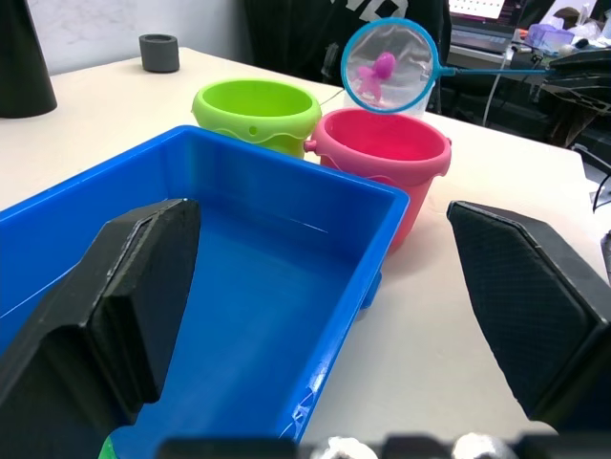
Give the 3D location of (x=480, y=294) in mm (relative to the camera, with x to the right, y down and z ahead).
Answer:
(40, 15, 83)

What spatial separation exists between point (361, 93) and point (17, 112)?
0.465m

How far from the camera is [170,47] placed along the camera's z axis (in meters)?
0.696

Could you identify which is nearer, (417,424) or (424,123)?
(417,424)

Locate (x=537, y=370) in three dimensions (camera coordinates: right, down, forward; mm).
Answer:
(41, 25, 65)

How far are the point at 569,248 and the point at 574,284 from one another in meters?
0.011

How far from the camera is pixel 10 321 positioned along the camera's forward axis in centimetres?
21.9

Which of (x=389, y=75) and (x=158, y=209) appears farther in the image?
(x=389, y=75)

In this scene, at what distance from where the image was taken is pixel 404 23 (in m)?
0.290

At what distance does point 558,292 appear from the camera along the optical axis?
0.060 metres

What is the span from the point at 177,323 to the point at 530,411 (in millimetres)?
71

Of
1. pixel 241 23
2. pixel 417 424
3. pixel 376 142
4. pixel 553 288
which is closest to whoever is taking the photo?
pixel 553 288

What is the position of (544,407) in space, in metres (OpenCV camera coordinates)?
(0.043, 0.032, 0.065)

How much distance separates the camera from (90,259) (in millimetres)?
62

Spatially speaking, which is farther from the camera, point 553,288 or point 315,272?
point 315,272

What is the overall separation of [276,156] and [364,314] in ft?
0.463

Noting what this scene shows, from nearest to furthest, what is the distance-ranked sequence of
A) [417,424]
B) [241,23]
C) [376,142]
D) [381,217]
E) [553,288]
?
[553,288] < [417,424] < [381,217] < [376,142] < [241,23]

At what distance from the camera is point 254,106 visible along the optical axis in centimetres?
40.5

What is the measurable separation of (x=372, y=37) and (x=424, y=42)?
0.042 metres

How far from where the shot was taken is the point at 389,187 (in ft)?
0.909

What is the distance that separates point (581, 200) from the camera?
47.5cm

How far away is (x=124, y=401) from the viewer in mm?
63

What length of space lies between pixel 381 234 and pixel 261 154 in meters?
0.128
